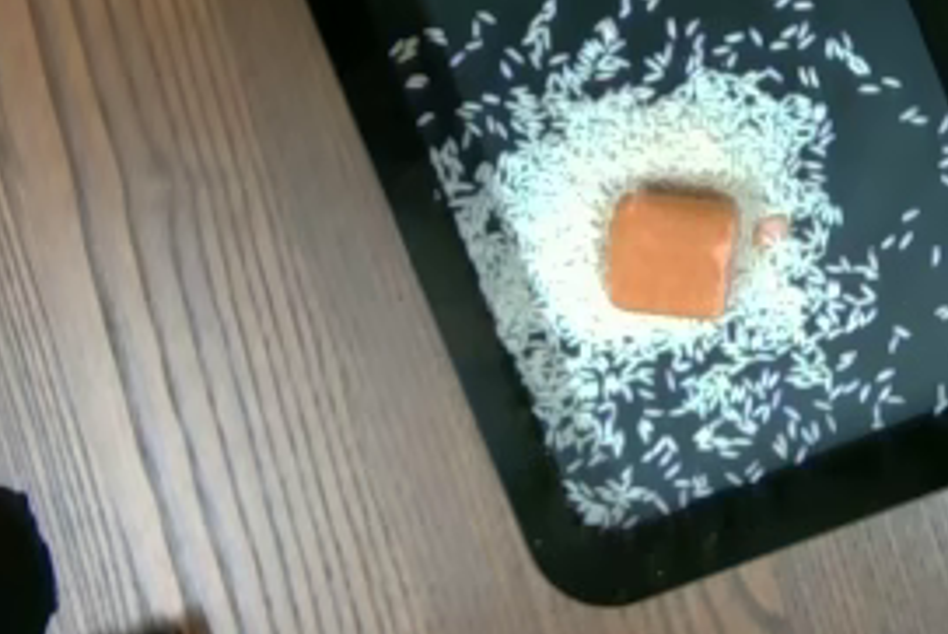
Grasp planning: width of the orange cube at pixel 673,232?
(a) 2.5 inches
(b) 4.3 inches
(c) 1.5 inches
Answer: c
